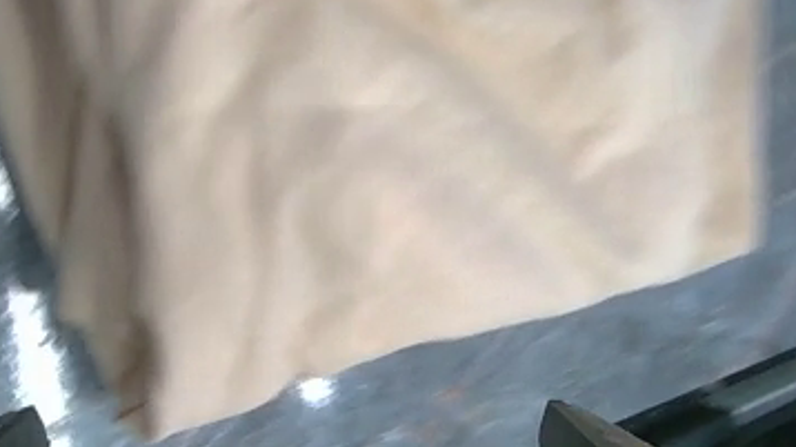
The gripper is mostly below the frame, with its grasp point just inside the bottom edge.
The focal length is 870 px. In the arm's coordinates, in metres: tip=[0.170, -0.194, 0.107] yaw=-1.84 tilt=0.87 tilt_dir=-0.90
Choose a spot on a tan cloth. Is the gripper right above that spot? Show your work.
Tan cloth: at (367, 72)
Going straight down, the gripper lands at: (103, 339)
Offset right in the picture ≈ 0.062 m
Offset up in the picture ≈ 0.064 m
Picture right, in the arm's axes = (cos(yaw), sin(yaw)) = (cos(-1.84), sin(-1.84)) = (-0.266, -0.964)
Picture up, in the arm's axes = (-sin(yaw), cos(yaw)) = (0.964, -0.266)
Move = offset right × picture right + offset up × picture up = 0.062 × (-0.266, -0.964) + 0.064 × (0.964, -0.266) = (0.045, -0.077) m
New position = tip + move = (0.170, -0.194) + (0.045, -0.077) = (0.215, -0.271) m
Distance to move = √(0.045² + (-0.077)²) = 0.089 m
Lined up (within 0.02 m)? 0.089 ≥ 0.02, so no
